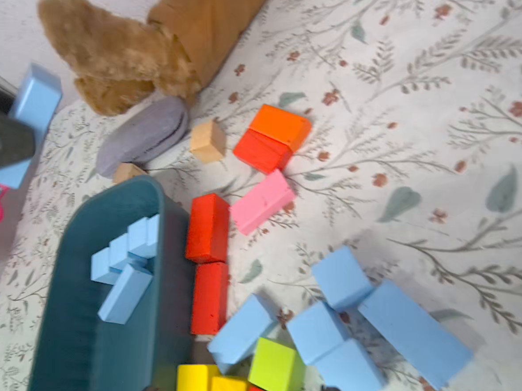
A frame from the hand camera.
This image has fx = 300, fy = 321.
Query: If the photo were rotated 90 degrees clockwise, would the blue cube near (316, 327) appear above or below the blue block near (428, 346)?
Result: above
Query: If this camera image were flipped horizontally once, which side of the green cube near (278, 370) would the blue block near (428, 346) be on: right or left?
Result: left
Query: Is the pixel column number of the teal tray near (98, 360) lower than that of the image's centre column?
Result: yes
